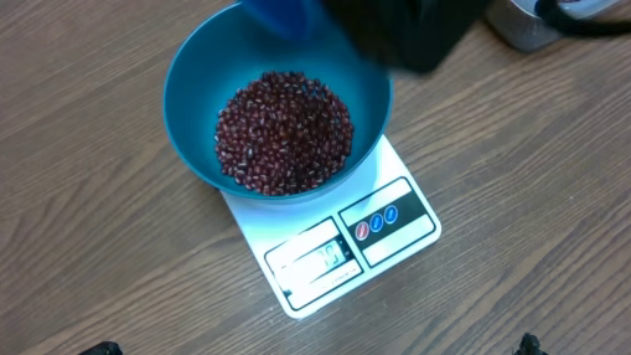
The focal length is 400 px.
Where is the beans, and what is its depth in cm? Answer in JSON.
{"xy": [283, 134], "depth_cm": 33.4}
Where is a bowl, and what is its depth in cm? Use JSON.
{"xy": [194, 86], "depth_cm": 32.0}
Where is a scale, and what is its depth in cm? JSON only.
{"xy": [347, 242], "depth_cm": 34.2}
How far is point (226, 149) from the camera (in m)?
0.336
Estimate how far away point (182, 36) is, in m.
0.429
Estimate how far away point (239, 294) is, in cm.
35.2
